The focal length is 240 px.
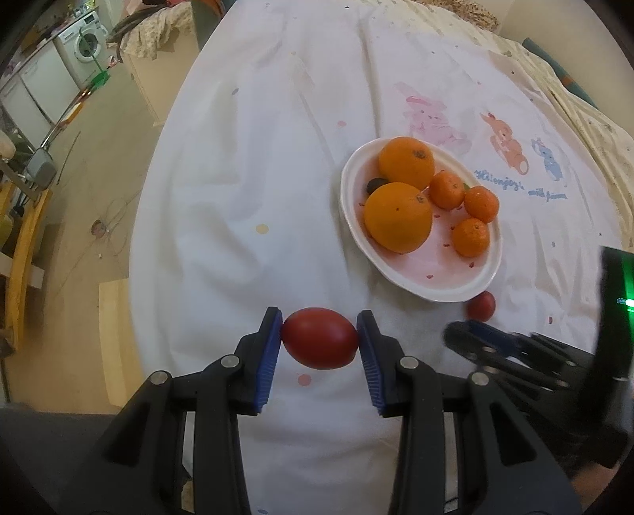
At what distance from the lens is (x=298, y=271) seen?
19.4 centimetres

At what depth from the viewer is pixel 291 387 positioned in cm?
16.7

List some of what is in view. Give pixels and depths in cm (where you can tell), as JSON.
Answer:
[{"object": "red oval tomato", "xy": [319, 344], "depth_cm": 10.4}, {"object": "pink plate", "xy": [440, 283], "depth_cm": 21.5}, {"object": "dark fruit", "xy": [375, 185]}, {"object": "washing machine", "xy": [85, 40]}]

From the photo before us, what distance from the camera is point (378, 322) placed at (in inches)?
7.87

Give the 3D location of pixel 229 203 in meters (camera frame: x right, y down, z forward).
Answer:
(-0.075, -0.043, 0.194)

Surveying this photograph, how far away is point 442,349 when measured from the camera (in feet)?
0.647

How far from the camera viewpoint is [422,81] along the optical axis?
33.7 centimetres

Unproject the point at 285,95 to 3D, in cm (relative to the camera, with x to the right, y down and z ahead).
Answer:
(-4.2, -20.4, 26.5)

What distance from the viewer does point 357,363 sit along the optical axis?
0.183 m

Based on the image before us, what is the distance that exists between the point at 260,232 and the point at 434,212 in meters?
0.192

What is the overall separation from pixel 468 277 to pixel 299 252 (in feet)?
0.563

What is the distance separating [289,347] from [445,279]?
0.590 ft

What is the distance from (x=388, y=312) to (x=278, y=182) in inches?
6.05

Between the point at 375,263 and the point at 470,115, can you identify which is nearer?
the point at 375,263

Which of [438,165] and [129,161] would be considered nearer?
[438,165]

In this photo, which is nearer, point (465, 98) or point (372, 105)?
point (372, 105)

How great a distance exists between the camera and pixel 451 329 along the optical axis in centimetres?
16.7

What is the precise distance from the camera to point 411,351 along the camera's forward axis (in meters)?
0.195
